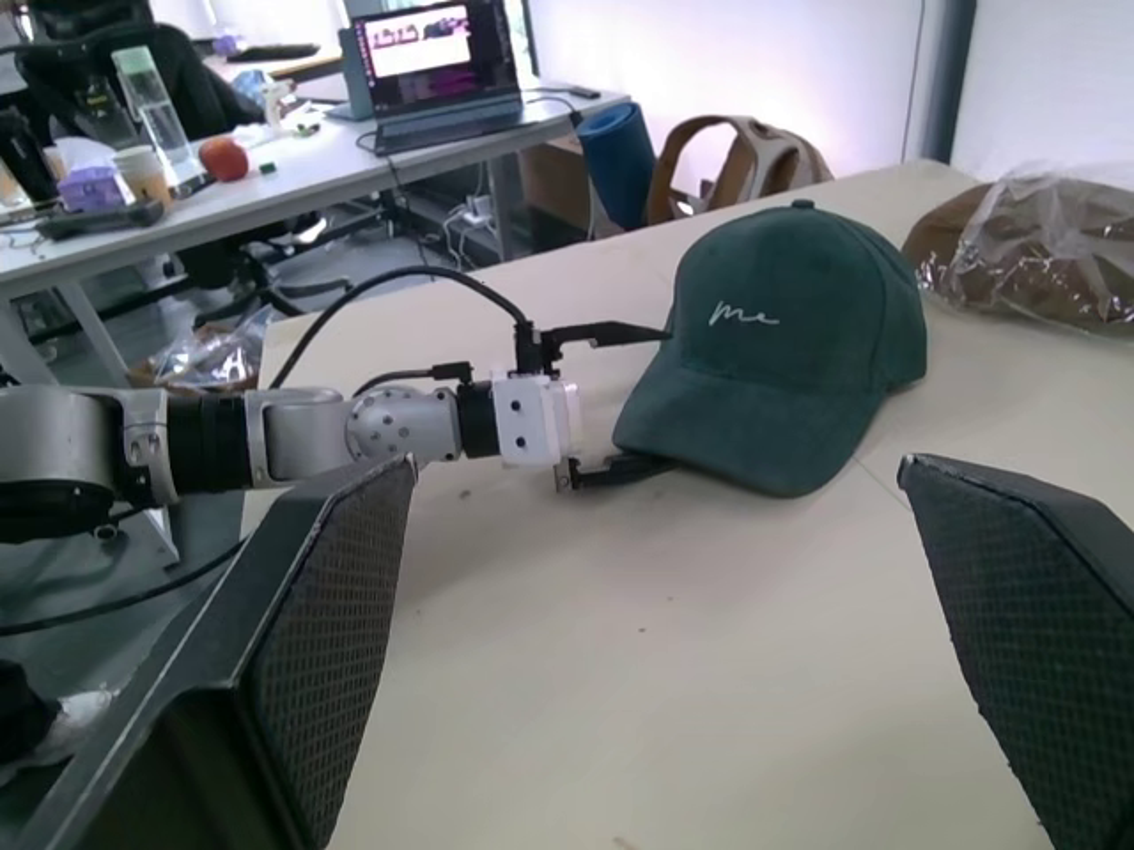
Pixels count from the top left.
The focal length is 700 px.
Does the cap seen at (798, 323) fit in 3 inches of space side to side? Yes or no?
No.

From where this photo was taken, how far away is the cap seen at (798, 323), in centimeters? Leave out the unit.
46.6

